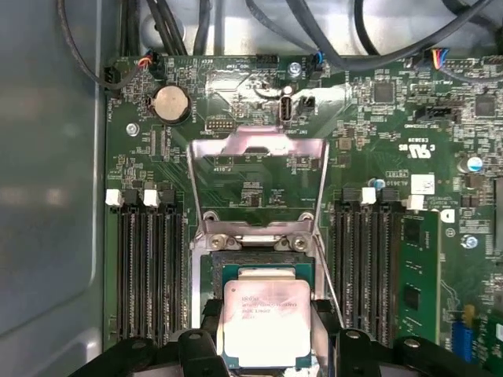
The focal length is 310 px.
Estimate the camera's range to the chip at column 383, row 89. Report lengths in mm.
179 mm
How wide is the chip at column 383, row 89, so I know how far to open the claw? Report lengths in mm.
11 mm
